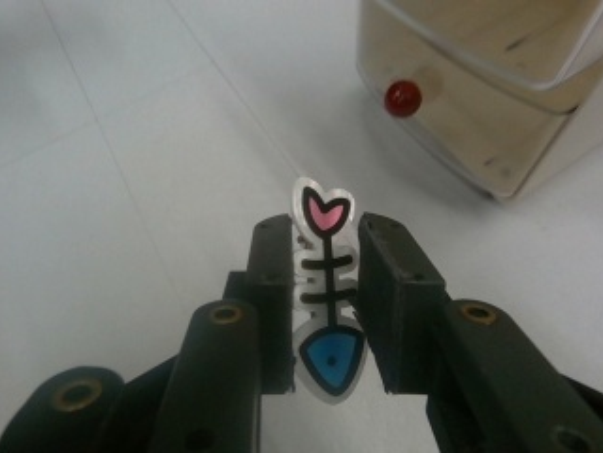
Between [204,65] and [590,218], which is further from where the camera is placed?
[204,65]

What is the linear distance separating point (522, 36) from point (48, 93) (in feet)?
1.02

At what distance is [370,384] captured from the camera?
0.609ft

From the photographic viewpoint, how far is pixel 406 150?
9.60 inches

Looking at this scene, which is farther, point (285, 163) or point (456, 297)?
point (285, 163)

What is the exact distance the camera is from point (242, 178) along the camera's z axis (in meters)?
0.25

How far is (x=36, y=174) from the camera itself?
261 millimetres

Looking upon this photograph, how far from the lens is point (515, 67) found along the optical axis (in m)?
0.12

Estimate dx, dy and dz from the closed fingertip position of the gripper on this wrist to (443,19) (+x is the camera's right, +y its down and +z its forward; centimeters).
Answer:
(4.1, -7.5, 2.3)

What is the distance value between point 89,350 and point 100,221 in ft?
0.25

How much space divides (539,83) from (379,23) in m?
0.10

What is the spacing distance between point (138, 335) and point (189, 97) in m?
0.16

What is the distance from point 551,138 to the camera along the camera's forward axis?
0.16 meters

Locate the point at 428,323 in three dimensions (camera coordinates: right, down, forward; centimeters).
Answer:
(2.2, 1.7, 7.1)

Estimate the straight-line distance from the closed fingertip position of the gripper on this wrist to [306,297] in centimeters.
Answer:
2.6

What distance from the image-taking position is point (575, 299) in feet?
0.64

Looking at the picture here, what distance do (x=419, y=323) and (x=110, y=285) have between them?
0.20 m

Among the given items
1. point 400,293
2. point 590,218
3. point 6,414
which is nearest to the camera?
point 400,293

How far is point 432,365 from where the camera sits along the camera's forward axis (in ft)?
0.23

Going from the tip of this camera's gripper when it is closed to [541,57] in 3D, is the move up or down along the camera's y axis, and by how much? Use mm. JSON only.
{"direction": "up", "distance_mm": 54}

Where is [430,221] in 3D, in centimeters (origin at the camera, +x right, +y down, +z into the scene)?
(6.9, -0.3, 22.0)

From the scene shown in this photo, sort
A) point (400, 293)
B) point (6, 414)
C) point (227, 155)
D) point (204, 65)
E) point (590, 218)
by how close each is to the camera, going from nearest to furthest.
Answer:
point (400, 293), point (6, 414), point (590, 218), point (227, 155), point (204, 65)

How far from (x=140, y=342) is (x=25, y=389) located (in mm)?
60

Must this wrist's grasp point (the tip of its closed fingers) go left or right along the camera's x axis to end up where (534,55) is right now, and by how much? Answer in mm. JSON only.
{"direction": "right", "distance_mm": 62}

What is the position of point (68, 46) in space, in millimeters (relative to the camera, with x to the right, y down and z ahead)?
(-186, -144, 320)

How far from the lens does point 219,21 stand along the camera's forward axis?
0.32 meters

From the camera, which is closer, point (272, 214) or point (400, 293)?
point (400, 293)
